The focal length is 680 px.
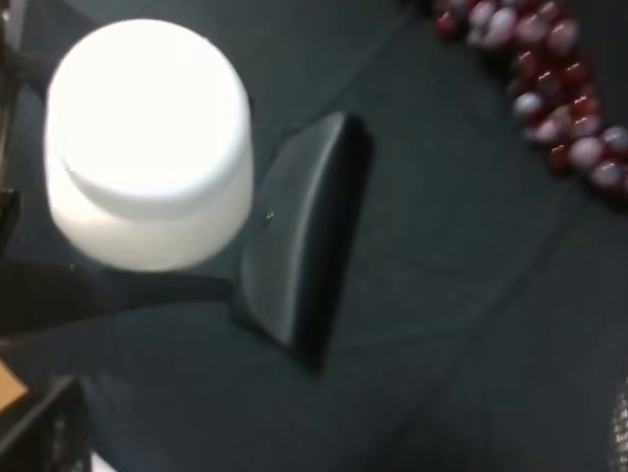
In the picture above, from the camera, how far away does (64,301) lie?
20.3 cm

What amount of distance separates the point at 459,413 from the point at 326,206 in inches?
6.51

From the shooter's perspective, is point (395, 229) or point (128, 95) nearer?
point (128, 95)

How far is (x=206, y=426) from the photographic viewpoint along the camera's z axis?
0.498 metres

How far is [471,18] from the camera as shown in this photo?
49.2 cm

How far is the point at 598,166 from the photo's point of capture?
1.463 ft

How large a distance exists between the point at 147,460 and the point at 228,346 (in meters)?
0.099

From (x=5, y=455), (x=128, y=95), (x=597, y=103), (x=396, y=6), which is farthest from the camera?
(x=396, y=6)

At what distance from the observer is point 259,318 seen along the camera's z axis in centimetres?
48.1

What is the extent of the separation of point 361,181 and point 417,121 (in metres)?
0.064

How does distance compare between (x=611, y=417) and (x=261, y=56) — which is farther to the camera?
(x=261, y=56)

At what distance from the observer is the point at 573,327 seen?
0.454 metres

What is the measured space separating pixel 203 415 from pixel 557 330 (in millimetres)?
256

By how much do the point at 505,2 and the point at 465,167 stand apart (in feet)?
0.381

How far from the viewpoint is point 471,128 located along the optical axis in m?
0.505

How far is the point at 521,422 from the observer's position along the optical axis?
44.7 cm

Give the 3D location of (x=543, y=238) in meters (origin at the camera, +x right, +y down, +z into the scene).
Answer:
(0.160, 0.002, 0.473)

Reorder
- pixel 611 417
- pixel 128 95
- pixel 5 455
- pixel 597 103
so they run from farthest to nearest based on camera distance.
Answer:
pixel 597 103, pixel 611 417, pixel 128 95, pixel 5 455

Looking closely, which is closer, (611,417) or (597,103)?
(611,417)

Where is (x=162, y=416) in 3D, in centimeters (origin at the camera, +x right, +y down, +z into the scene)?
(-11.2, 13.3, 50.8)

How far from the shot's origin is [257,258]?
48.8 centimetres

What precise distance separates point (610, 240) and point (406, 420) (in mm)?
184

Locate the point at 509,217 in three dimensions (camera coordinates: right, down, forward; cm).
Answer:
(13.9, -1.4, 48.2)
